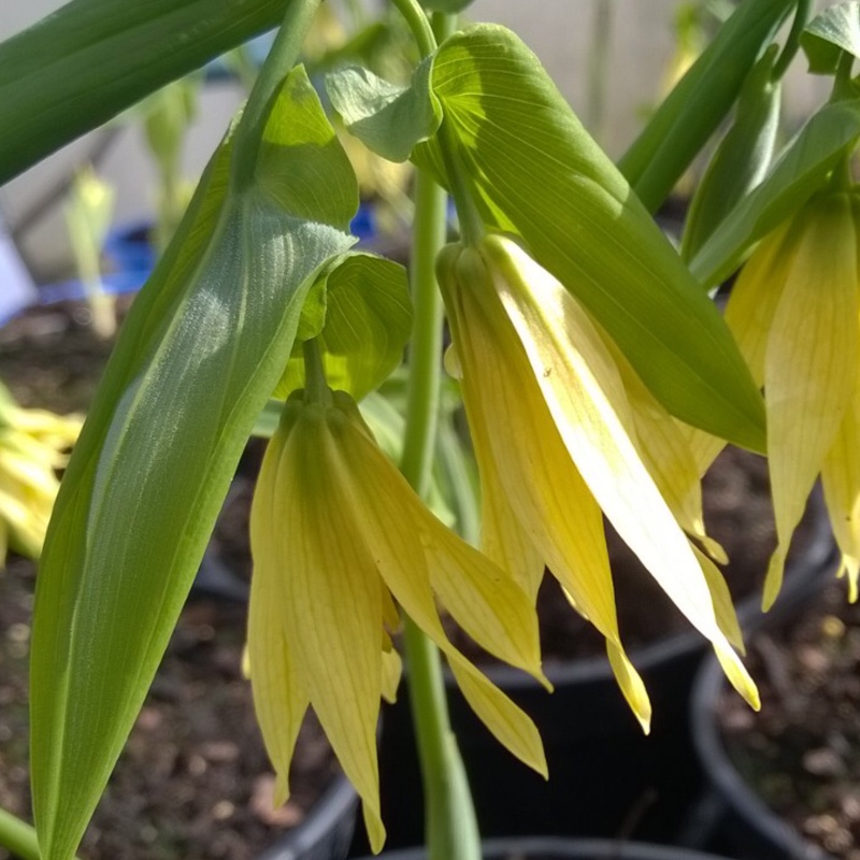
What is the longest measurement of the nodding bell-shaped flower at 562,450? 4.8 centimeters
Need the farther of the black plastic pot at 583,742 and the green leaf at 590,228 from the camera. the black plastic pot
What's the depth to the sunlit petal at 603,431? 13.6 centimeters
